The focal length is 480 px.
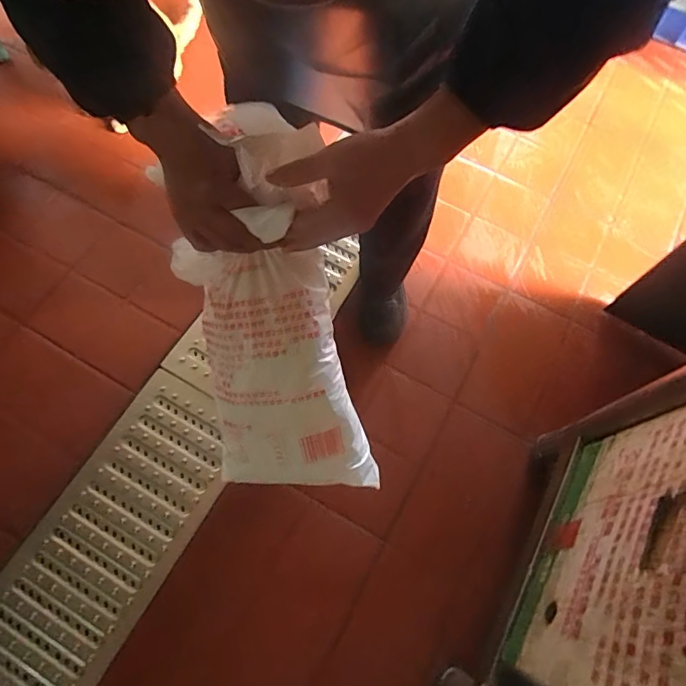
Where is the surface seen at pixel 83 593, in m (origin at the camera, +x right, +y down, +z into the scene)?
(-0.440, 0.424, 0.806)

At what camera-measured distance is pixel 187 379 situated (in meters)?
0.95

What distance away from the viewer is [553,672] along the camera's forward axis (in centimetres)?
49.6

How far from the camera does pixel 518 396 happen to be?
0.96 metres

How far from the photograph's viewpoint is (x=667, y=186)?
121.5 centimetres

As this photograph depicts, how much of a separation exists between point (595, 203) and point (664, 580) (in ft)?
3.31

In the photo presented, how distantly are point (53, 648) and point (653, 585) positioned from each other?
0.87 metres

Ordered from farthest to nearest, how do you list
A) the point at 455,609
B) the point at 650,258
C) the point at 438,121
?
1. the point at 650,258
2. the point at 455,609
3. the point at 438,121

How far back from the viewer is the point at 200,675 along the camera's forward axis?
2.389 ft

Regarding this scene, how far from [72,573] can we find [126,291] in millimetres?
545

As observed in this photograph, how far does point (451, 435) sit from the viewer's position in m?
0.94

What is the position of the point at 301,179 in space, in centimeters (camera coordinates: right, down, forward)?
(-3.2, -12.8, 37.1)

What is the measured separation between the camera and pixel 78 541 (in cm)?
83.3

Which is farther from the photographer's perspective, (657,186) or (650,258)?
(657,186)

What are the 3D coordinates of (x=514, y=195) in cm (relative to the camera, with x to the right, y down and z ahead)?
(42.1, -36.2, 117.0)

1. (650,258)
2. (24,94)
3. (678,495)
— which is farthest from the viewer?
(24,94)

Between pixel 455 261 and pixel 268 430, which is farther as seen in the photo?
pixel 455 261

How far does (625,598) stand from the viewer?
44.1cm

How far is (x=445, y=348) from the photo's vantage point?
101.0 centimetres

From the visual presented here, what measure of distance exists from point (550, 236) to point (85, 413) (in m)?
1.08

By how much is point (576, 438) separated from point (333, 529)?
1.433 ft

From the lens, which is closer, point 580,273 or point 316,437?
point 316,437

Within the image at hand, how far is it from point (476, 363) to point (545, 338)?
0.16 metres
